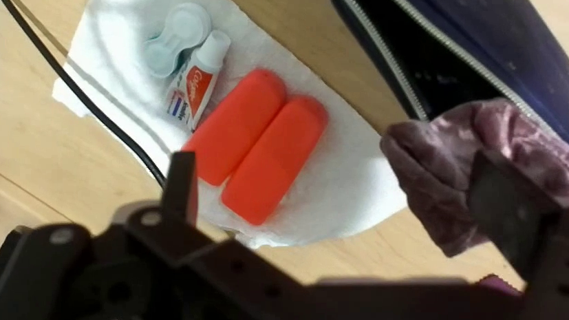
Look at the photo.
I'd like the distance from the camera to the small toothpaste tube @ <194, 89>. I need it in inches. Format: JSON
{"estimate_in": 14.6}
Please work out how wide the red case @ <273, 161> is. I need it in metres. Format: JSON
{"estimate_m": 0.039}
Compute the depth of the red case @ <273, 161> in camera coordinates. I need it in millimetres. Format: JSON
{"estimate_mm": 368}
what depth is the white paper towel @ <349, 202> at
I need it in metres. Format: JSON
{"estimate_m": 0.374}
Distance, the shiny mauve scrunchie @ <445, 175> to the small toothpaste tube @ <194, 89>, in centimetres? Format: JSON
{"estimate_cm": 22.4}
